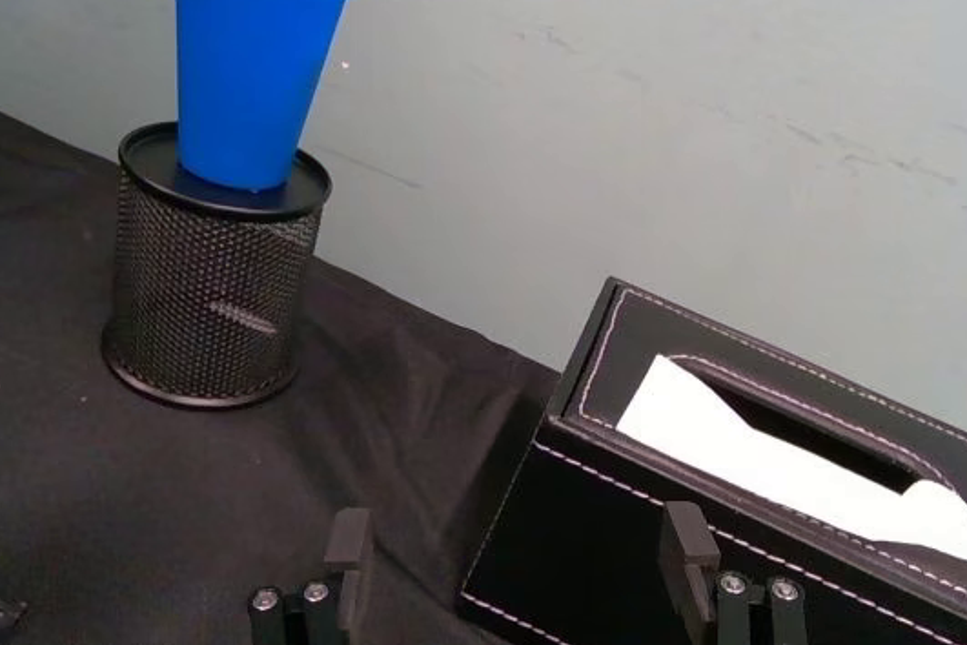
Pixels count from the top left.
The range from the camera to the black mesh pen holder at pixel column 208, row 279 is 275 millimeters.
